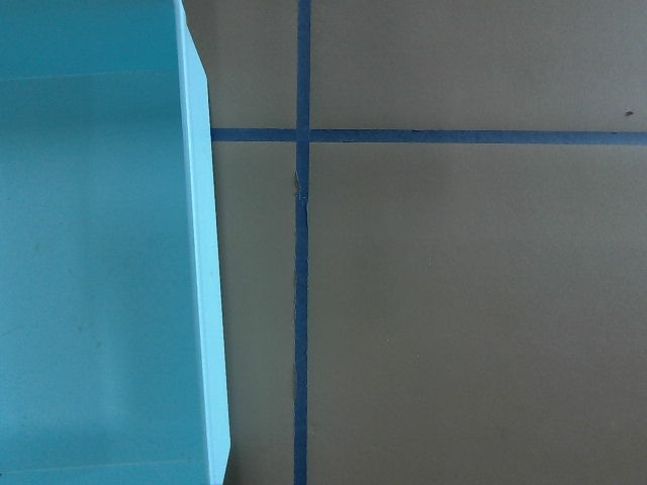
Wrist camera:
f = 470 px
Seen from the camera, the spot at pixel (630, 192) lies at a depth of 0.378 m.
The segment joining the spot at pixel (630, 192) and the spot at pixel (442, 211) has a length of 0.155 m.
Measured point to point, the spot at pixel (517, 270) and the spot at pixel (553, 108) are 0.134 m apart.
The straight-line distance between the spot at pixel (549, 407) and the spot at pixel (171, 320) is 0.309 m.
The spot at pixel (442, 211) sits 0.374 m from the camera.
